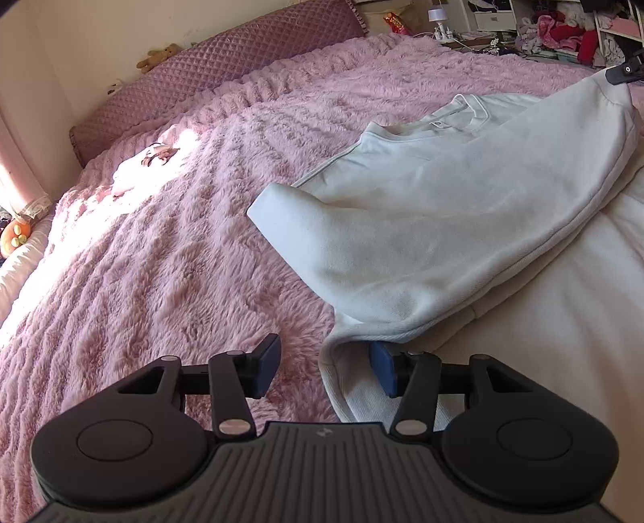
Prompt: checking depth order, the spot at <401, 56> or the spot at <165, 203> nearer the camera?
Response: spot at <165, 203>

Prompt: How far are the spot at <401, 56> and the spot at <498, 332> from each other, in inches? Number only.
Response: 48.6

Prompt: How far away does the spot at <213, 87> sit from the point where this was shot, in inches? Number only.
Response: 55.2

Prompt: Estimate the distance that separates the spot at <213, 87> and the spot at <284, 373>. Give it in inches. Number only.
Response: 69.1

